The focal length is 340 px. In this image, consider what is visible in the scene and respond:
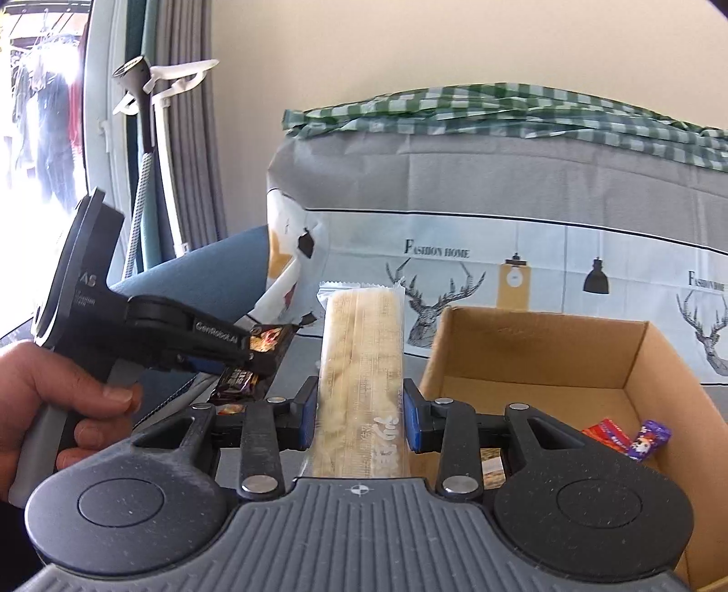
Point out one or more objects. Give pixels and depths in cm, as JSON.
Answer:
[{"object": "open cardboard box", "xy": [537, 346], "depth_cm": 37.7}]

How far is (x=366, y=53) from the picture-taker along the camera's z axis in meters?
0.72

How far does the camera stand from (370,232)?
2.246 ft

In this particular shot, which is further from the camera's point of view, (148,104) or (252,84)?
(252,84)

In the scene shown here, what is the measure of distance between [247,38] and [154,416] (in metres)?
1.09

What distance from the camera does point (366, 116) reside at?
24.28 inches

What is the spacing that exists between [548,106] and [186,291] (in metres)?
0.72

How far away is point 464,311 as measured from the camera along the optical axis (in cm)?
39.1

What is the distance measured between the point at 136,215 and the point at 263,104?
1.641ft

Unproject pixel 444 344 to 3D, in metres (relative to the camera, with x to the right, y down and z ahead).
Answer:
(0.093, 0.042, 0.370)

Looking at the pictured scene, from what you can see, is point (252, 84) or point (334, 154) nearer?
point (334, 154)

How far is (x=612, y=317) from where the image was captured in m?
0.51

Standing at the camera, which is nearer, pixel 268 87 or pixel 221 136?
pixel 268 87

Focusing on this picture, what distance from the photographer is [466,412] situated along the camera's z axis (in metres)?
0.09

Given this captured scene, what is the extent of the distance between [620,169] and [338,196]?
594mm

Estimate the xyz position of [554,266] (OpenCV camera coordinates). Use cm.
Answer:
(35.8, -7.3, 55.3)

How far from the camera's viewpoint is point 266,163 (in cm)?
95.0

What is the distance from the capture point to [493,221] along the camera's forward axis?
594 millimetres
